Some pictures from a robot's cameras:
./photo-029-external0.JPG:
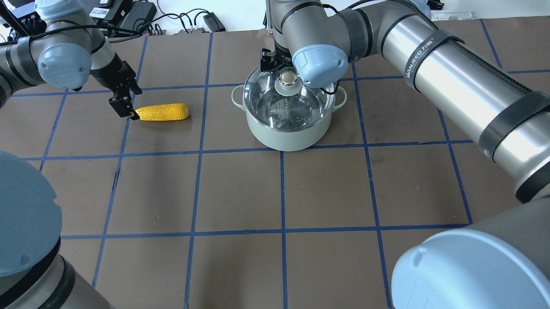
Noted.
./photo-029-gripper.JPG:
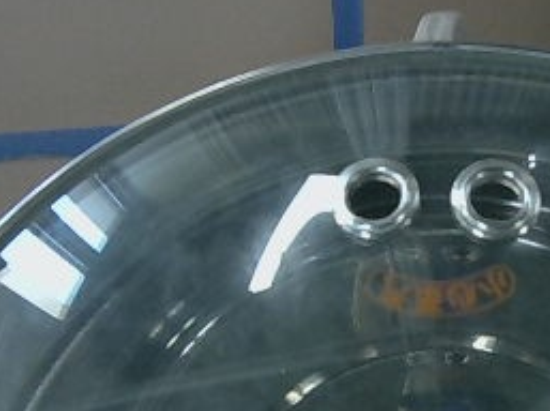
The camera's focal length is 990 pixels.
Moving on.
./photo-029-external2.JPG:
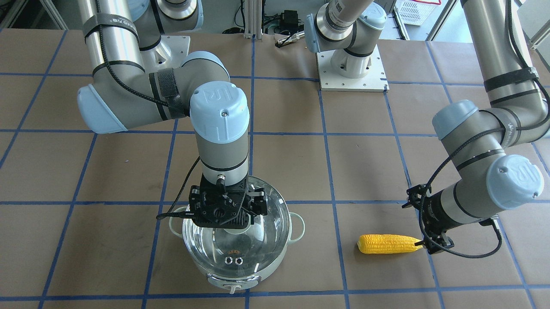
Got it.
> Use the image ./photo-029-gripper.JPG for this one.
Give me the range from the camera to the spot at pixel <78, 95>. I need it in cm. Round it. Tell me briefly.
I'd say 35 cm.
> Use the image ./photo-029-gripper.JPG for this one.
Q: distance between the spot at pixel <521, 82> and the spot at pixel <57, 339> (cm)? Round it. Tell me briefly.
Somewhere around 10 cm.
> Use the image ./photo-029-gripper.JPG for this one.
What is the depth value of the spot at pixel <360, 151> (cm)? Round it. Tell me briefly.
It's about 20 cm away.
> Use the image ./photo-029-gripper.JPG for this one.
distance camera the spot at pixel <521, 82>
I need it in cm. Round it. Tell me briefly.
It's about 18 cm away.
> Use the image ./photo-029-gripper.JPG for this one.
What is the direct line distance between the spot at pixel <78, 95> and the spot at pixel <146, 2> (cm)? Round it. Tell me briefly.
Approximately 4 cm.
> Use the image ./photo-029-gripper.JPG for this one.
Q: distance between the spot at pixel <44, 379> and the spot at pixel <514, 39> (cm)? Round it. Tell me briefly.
They're about 19 cm apart.
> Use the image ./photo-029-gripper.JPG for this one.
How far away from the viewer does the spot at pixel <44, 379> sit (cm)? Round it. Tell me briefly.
Looks like 20 cm.
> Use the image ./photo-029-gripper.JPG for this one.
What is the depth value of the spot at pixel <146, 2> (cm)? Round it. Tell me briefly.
About 35 cm from the camera.
